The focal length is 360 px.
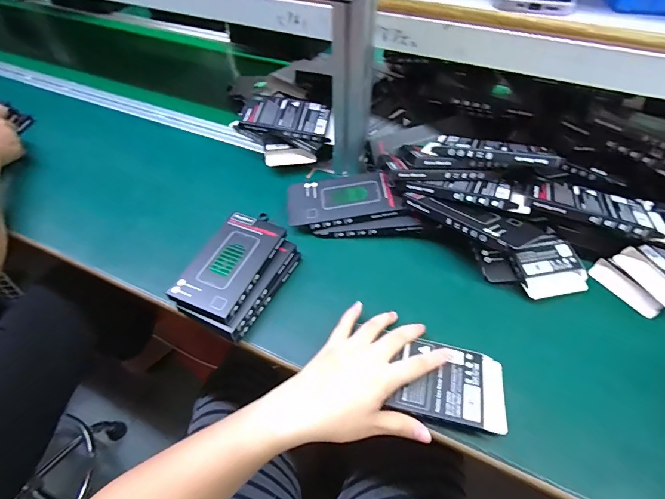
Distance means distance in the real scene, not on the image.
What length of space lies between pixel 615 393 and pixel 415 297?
0.214 m

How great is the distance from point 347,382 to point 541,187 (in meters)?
0.331

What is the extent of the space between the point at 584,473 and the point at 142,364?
1.004 meters

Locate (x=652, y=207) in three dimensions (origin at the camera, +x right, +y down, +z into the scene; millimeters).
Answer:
(395, -52, 451)

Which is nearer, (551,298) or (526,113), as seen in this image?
(551,298)

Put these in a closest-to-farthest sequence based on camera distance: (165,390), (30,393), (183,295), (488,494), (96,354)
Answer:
(183,295)
(30,393)
(96,354)
(488,494)
(165,390)

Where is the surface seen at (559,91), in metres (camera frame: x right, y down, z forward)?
(0.333, -0.232, 0.535)

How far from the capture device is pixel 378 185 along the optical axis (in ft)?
1.636

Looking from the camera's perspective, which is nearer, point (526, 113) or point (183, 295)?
point (183, 295)

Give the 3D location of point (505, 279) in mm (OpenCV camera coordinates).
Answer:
(204, 35, 430)

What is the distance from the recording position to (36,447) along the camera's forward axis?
584 mm

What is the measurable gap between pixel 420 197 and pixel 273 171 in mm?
233

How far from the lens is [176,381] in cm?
108.5

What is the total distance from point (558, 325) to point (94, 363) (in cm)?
82.1

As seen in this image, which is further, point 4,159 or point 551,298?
point 4,159

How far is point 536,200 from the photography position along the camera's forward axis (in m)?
0.427

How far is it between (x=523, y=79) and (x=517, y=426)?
0.510 metres

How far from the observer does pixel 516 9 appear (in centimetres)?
36.8

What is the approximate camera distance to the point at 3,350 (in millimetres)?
609

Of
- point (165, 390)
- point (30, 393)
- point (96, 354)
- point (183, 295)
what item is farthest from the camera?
point (165, 390)

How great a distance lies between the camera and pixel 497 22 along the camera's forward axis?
0.384m

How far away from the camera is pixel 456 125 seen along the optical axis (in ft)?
1.752

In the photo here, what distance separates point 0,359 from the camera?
609 mm
